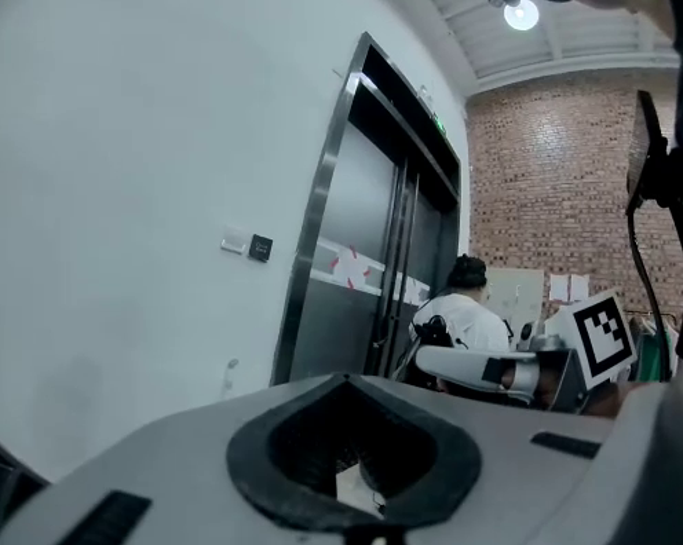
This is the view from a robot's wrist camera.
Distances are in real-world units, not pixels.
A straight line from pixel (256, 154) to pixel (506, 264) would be 3.15 metres long.
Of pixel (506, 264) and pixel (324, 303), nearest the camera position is pixel (324, 303).
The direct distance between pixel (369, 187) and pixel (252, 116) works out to 1.01 metres.
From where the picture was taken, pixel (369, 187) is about 1.55 metres away.
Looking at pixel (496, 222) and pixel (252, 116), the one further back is pixel (496, 222).
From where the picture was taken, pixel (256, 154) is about 0.77 metres away.
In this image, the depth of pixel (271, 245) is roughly 0.83 metres.
